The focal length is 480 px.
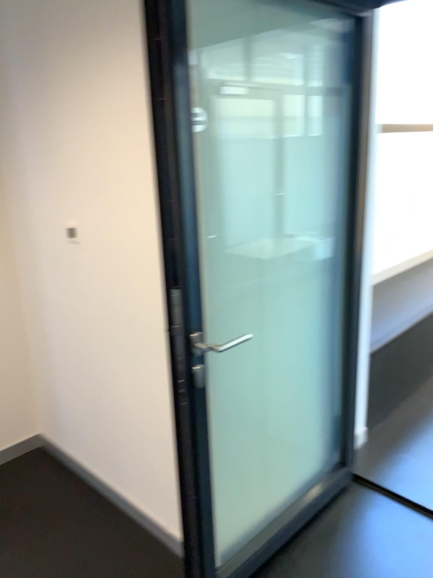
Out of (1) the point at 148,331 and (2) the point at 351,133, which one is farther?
(2) the point at 351,133

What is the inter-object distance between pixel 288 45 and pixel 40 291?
1568mm

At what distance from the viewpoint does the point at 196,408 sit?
1.41 m

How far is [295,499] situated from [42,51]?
2037mm

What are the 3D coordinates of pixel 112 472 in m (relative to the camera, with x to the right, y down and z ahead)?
(-0.47, 0.87, 2.22)

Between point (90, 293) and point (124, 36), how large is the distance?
3.23ft

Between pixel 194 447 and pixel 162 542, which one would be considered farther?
pixel 162 542

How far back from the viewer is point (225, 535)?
5.84 feet

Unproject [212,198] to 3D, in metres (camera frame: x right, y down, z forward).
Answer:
(-0.01, -0.26, 1.47)

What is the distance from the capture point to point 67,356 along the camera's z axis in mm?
2301

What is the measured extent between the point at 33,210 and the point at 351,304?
1.49 meters

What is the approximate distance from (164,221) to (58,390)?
1.55 m

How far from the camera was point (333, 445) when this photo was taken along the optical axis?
229 cm

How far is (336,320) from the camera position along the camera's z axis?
2.14m

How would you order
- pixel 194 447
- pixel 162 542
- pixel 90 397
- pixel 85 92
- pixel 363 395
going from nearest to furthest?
pixel 194 447, pixel 85 92, pixel 162 542, pixel 90 397, pixel 363 395

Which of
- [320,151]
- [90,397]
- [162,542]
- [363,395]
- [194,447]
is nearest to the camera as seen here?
[194,447]

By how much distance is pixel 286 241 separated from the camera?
1797mm

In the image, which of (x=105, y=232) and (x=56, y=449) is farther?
(x=56, y=449)

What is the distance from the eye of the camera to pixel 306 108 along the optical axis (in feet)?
5.73

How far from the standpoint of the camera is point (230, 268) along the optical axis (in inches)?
62.5

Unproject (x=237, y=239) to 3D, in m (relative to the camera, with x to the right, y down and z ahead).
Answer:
(0.07, -0.14, 1.59)

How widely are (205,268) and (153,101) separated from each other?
520mm

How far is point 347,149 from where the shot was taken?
1.93 metres
